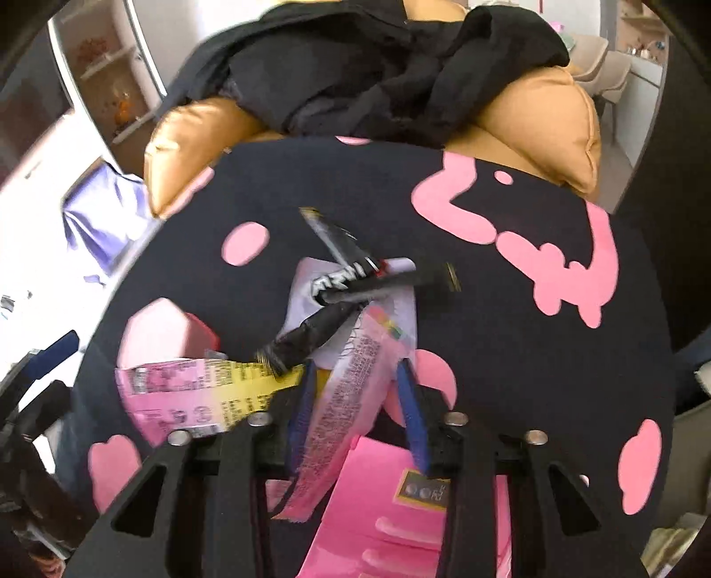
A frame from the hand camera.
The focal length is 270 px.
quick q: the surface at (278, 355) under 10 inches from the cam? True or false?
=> true
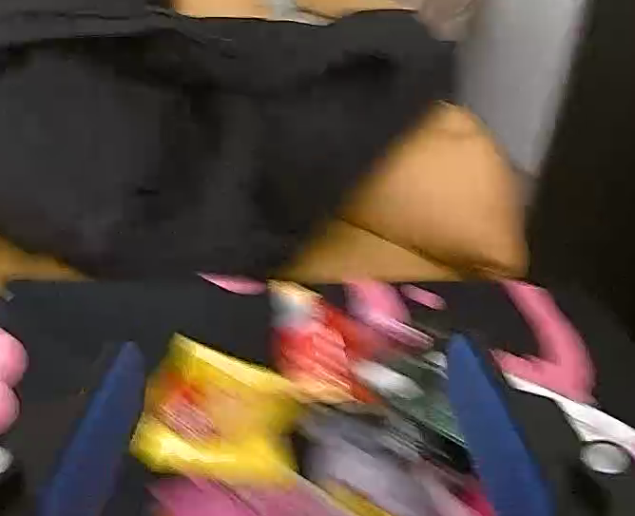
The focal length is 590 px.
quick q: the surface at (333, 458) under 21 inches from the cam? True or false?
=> true
